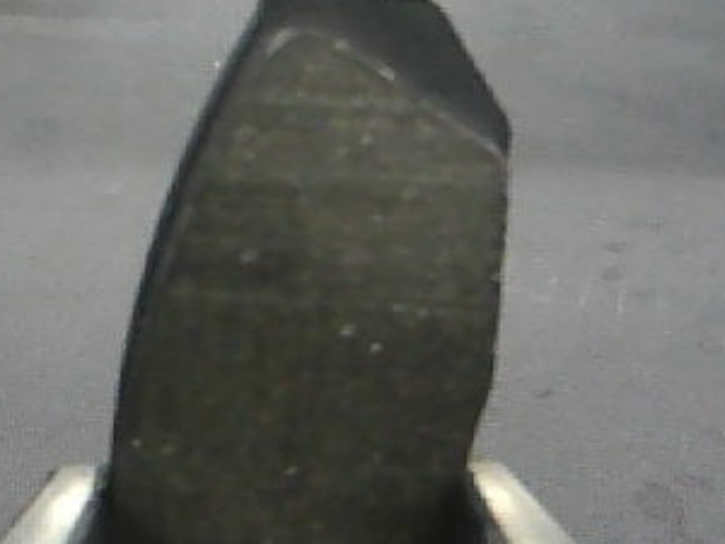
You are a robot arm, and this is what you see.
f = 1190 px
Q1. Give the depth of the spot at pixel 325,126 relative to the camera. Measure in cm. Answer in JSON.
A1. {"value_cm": 11}

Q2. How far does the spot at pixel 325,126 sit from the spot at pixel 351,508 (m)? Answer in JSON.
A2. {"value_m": 0.04}

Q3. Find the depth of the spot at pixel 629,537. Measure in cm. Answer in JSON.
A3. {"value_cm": 51}

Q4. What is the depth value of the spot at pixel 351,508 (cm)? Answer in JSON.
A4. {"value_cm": 12}

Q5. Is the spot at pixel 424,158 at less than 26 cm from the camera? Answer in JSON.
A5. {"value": true}

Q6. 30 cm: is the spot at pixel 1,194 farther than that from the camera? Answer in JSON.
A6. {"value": true}

